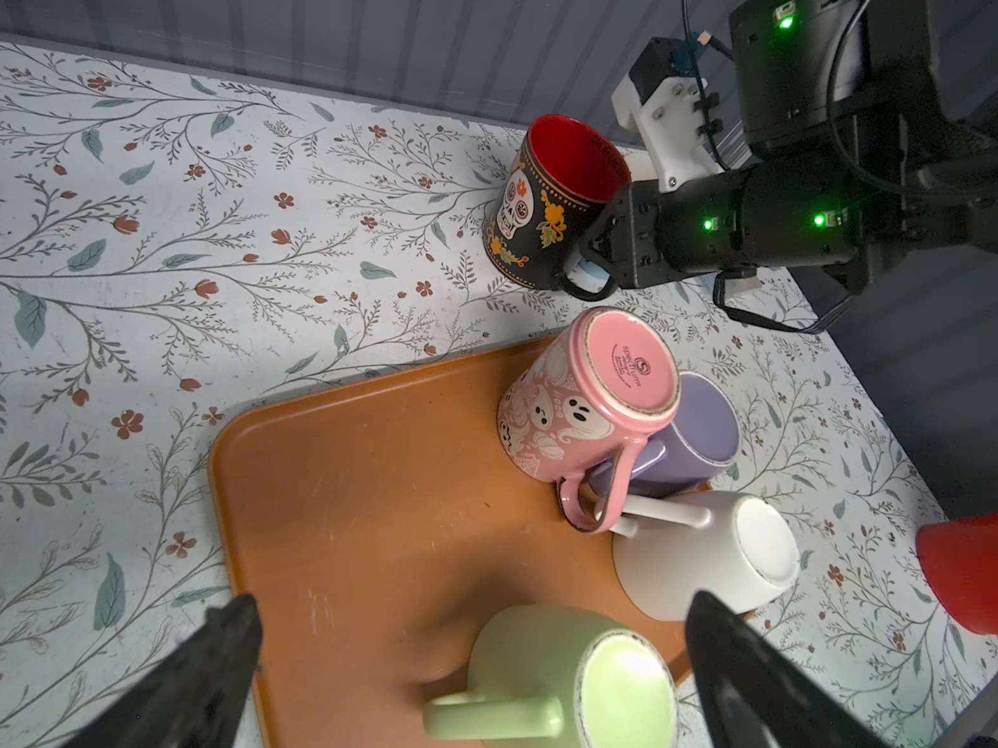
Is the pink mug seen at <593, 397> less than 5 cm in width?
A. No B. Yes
A.

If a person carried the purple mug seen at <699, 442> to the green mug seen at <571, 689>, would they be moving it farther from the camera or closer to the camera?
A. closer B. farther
A.

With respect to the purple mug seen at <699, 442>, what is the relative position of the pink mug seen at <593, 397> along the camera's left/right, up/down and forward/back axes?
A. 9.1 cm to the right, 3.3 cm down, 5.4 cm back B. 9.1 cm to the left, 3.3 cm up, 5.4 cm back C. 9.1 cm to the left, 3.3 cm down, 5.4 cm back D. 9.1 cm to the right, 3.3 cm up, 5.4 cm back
B.

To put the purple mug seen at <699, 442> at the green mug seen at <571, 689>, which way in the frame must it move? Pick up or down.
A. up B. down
B.

